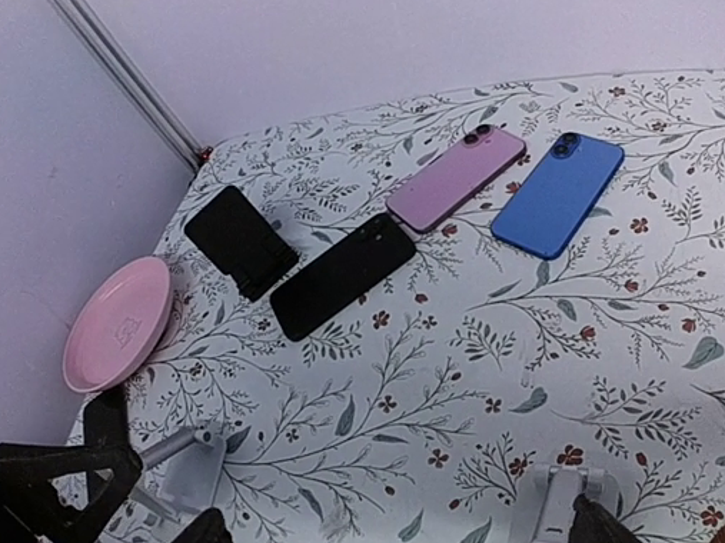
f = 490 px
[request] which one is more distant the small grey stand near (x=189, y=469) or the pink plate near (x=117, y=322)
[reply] the pink plate
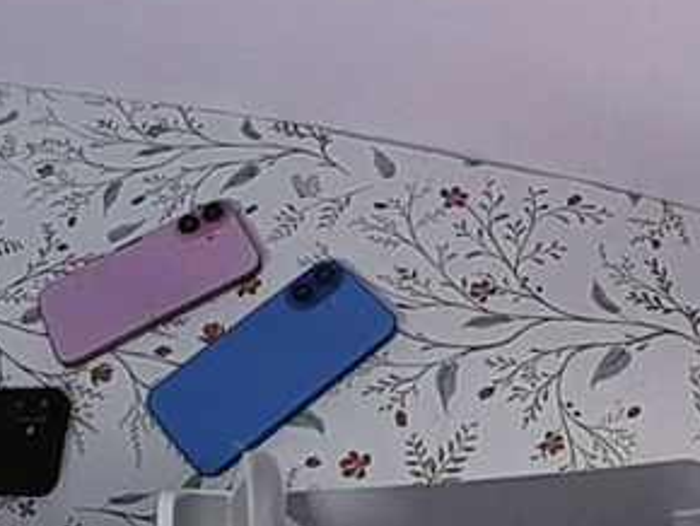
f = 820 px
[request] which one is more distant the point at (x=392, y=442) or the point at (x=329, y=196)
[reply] the point at (x=329, y=196)
